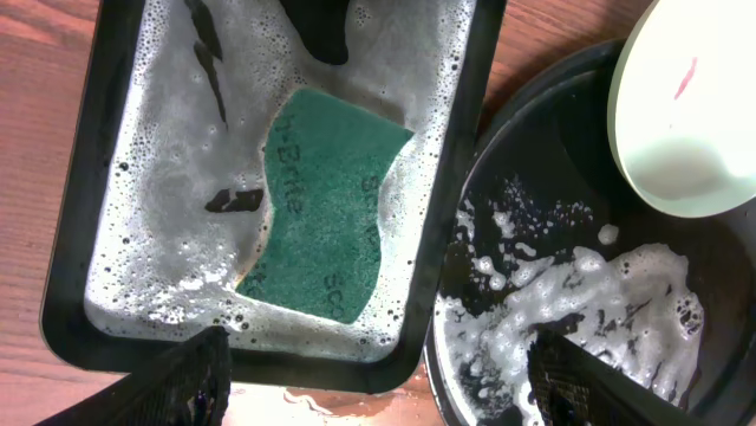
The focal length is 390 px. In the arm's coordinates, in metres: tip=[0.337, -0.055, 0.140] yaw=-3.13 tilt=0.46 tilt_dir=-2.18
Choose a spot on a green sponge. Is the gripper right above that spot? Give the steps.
Green sponge: pixel (334, 146)
Where the gripper would land: (317, 258)
Error right in the picture ≈ 0.009 m
Error up in the picture ≈ 0.060 m
Picture right, in the arm's axes = (cos(yaw), sin(yaw)) = (cos(-3.13), sin(-3.13)) = (-1.000, -0.012)
Picture up, in the arm's axes = (-sin(yaw), cos(yaw)) = (0.012, -1.000)
Move = error right * picture right + error up * picture up = 0.009 * (-1.000, -0.012) + 0.060 * (0.012, -1.000) = (-0.008, -0.060) m
New position = tip + move = (0.337, -0.055) + (-0.008, -0.060) = (0.329, -0.115) m
Length of the move = sqrt((-0.008)^2 + (-0.060)^2) = 0.061 m
Lined up (within 0.02 m)? 0.061 >= 0.02, so no
